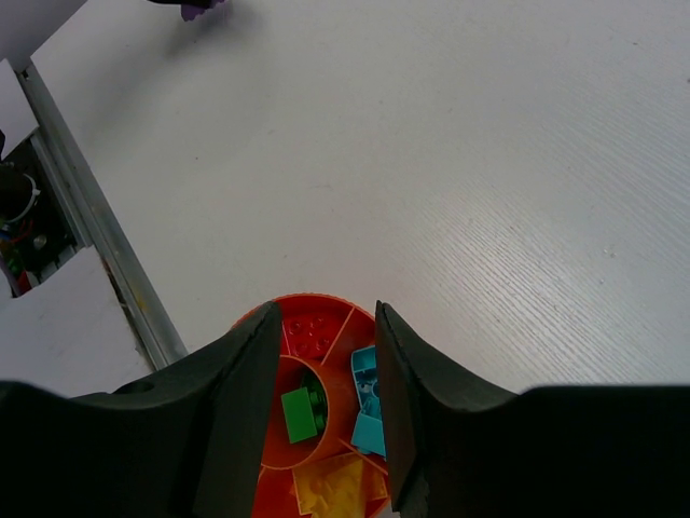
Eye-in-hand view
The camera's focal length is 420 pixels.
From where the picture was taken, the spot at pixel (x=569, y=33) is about 0.377 m away.
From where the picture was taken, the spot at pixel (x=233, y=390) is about 0.085 m away.
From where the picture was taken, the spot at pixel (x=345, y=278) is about 0.379 m away.
